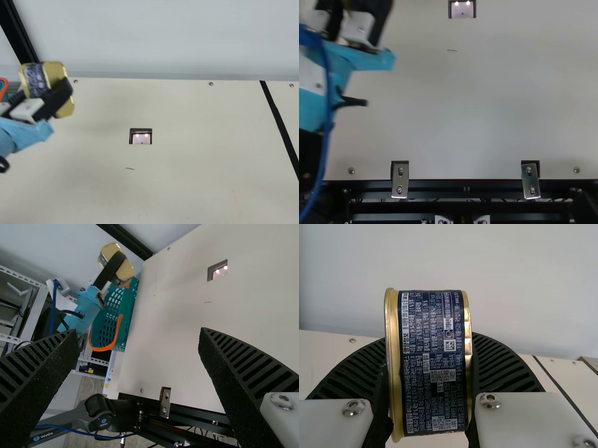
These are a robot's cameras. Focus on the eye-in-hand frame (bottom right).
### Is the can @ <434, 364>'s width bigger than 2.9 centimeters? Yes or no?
Yes

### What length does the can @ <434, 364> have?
8.1 centimeters

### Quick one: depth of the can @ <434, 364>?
10.0 centimeters

